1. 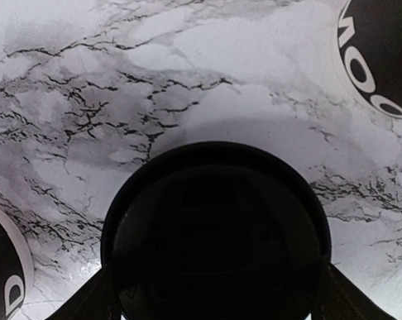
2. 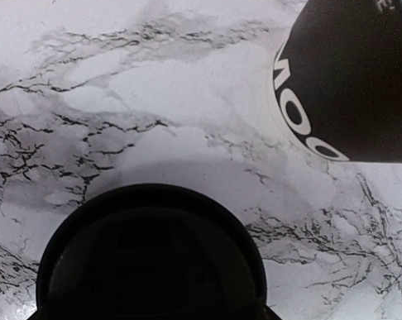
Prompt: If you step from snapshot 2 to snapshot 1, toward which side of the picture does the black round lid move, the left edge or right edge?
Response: Right edge

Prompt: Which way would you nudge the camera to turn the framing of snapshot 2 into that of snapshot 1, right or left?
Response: Left

